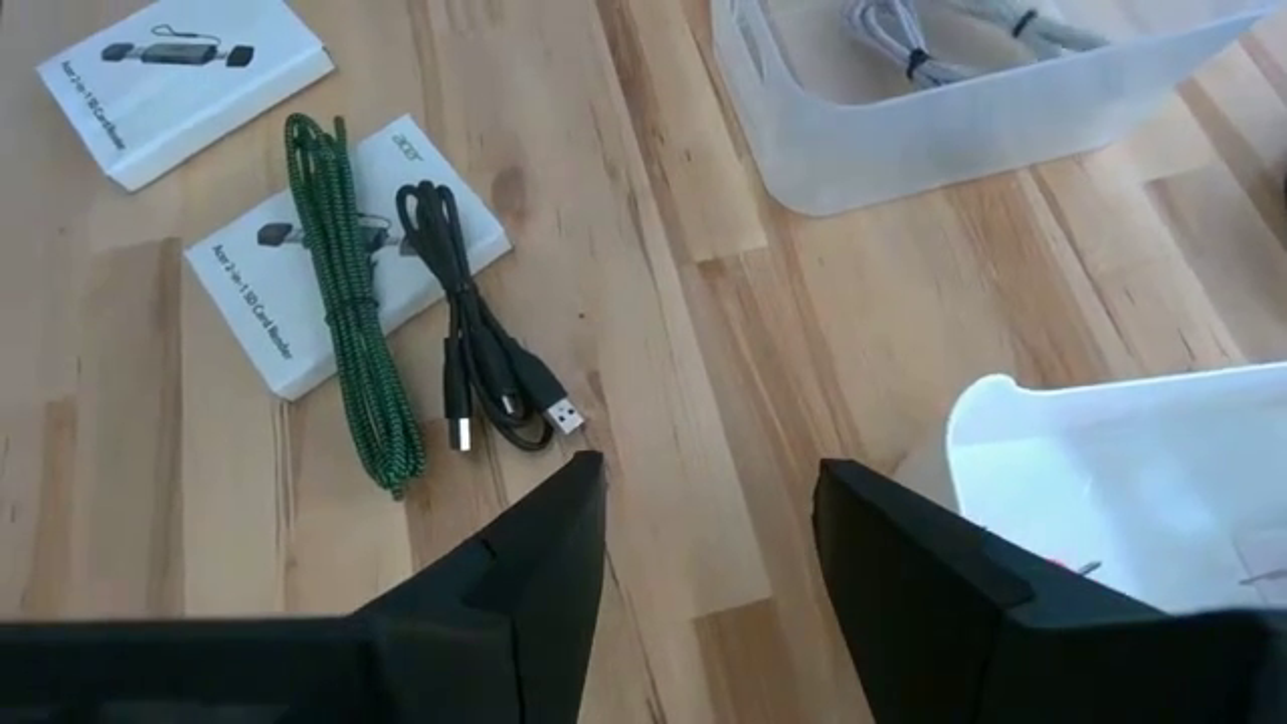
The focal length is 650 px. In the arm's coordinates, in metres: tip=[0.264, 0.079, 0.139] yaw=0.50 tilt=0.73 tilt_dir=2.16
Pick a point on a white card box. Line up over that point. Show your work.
White card box: at (278, 310)
Going straight down, the gripper lands at: (715, 554)
Error right in the image ≈ -0.180 m
Error up in the image ≈ 0.095 m
Image right, in the arm's axes = (cos(yaw), sin(yaw)) = (cos(0.50), sin(0.50)) = (0.878, 0.479)
Image up, in the arm's axes = (-sin(yaw), cos(yaw)) = (-0.479, 0.878)
Move = error right * image right + error up * image up = -0.180 * (0.878, 0.479) + 0.095 * (-0.479, 0.878) = (-0.204, -0.003) m
Target = tip + move = (0.264, 0.079) + (-0.204, -0.003) = (0.060, 0.076) m
Length of the move = sqrt((-0.204)^2 + (-0.003)^2) = 0.204 m
Lined up before moving (within 0.02 m)? 0.204 >= 0.02, so no
